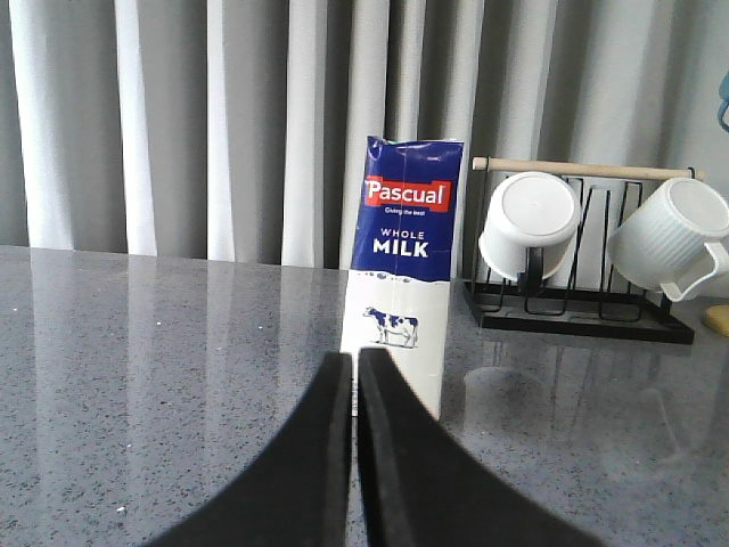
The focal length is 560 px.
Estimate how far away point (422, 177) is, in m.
0.366
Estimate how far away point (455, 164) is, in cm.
36.5
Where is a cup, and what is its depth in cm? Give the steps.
Position in the image: (532, 219)
Endpoints: (508, 278), (549, 174)
Span in the image = sqrt((549 - 508)^2 + (278 - 174)^2) = 112 px
Physical span: about 11.6 cm
Distance from the camera = focal length * physical span / span in the image = 560 * 11.6 / 112 = 58.0 cm
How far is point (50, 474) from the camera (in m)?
0.327
